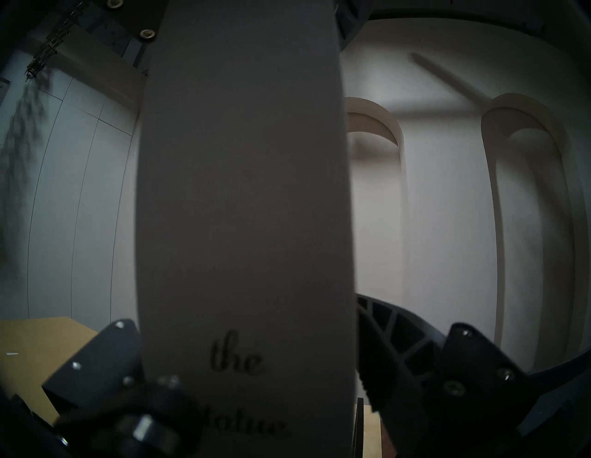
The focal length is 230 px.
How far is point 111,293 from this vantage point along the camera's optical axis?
1.935 meters

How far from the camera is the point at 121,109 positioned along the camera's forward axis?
2003 millimetres

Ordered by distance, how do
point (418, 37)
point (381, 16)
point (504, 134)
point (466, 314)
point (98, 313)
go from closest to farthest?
point (466, 314) < point (504, 134) < point (418, 37) < point (381, 16) < point (98, 313)

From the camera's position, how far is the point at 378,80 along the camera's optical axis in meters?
1.465

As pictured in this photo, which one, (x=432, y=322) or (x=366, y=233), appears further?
(x=366, y=233)

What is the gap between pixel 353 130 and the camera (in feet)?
5.451

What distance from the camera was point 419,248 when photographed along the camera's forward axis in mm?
1226

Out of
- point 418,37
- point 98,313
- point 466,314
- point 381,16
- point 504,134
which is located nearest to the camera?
point 466,314

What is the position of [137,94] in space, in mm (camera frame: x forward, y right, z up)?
(2164, -1709, 1480)

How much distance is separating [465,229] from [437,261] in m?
0.246

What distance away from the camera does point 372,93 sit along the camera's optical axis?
1462 mm

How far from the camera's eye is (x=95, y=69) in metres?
1.622

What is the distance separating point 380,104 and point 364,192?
0.609 m

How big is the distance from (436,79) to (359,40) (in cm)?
69.7

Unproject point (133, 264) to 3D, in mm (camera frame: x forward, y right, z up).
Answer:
(1891, -1441, -335)

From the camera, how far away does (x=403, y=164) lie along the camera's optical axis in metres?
1.408

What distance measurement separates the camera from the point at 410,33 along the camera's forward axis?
4.742 feet

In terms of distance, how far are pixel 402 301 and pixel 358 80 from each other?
155.0 cm

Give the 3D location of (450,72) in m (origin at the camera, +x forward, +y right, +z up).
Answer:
(1.311, 1.103, 1.082)

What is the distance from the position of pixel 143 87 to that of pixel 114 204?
138.4cm

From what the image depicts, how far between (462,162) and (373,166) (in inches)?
22.11

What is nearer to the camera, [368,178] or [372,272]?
[372,272]

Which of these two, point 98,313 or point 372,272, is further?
point 98,313
